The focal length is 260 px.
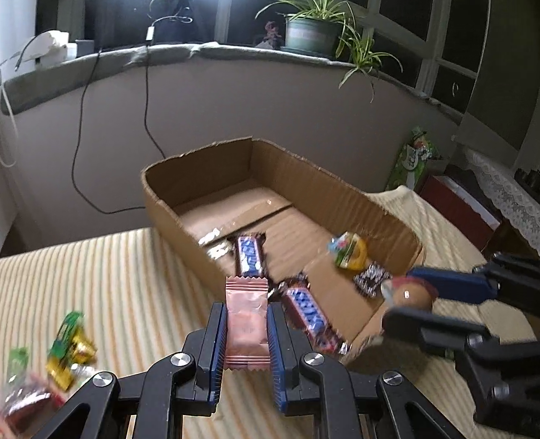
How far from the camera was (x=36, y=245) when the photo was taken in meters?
0.47

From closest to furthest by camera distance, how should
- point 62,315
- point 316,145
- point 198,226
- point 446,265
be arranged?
1. point 62,315
2. point 198,226
3. point 446,265
4. point 316,145

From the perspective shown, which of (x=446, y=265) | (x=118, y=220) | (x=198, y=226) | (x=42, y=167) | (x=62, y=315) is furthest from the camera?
(x=118, y=220)

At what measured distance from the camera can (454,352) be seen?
78mm

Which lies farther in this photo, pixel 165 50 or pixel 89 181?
pixel 89 181

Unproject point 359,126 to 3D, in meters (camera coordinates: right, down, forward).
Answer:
(0.267, -0.277, 0.697)

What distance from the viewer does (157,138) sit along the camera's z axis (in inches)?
19.20

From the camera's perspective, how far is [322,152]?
0.70 meters

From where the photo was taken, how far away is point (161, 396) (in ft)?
0.18

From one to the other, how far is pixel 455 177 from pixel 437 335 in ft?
3.48

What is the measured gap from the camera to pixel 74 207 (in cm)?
46.4

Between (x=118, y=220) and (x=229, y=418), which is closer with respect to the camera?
(x=229, y=418)

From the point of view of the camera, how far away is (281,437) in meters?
0.13

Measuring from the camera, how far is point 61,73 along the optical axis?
0.31m

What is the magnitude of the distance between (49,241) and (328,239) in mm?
658

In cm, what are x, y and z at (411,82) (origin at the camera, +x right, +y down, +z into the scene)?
(112.9, -109.0, 159.4)

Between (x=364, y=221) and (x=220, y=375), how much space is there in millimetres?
233

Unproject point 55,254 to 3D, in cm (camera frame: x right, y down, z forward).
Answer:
(-23.1, 3.2, 20.5)

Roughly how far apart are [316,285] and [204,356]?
167 millimetres

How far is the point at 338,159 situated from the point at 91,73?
679mm

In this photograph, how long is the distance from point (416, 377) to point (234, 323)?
183mm

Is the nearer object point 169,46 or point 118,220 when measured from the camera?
point 169,46

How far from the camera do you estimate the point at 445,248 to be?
32.9 centimetres
